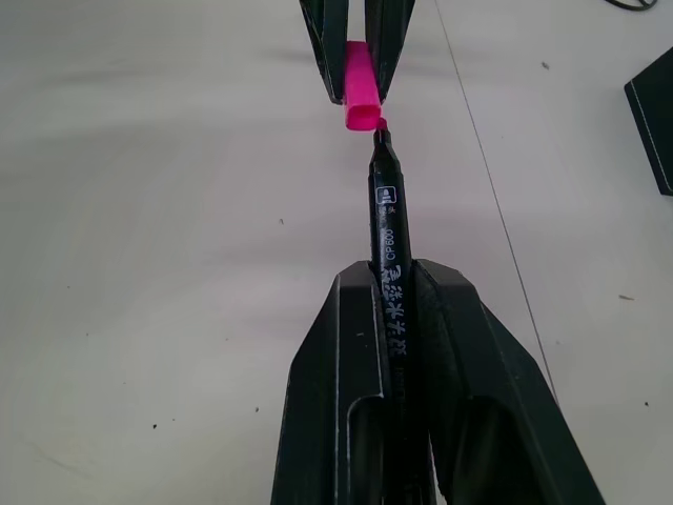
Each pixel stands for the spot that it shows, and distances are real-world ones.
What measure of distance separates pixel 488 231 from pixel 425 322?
8.45 inches

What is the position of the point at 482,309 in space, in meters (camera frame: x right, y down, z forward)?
(0.025, 0.010, 0.069)

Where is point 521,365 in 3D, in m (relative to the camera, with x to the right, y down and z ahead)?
(0.029, 0.017, 0.062)

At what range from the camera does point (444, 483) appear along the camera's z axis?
0.209 ft

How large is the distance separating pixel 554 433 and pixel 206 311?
19.7cm

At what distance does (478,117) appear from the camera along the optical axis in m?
0.312

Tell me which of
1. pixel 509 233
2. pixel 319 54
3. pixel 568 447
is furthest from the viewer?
pixel 509 233

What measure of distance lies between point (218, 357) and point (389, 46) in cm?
16.8

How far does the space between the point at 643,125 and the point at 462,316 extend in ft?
1.171

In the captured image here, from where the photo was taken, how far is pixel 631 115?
350 millimetres

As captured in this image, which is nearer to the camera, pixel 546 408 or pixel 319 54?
pixel 546 408

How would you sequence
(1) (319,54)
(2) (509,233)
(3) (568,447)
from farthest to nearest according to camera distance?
(2) (509,233), (1) (319,54), (3) (568,447)

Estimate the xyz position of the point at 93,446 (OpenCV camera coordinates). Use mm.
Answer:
(-113, 93, 195)

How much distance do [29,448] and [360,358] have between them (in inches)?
8.13

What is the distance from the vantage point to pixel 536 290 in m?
0.264

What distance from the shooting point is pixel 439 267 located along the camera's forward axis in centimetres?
8.4

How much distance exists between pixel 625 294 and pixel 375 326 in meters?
0.287

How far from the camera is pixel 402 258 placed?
91mm

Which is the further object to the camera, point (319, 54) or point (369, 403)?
point (319, 54)

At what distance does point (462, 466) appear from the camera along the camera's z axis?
0.063m

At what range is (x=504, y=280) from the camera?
0.855 feet

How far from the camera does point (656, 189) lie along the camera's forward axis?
32.3cm

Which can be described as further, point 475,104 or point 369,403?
point 475,104
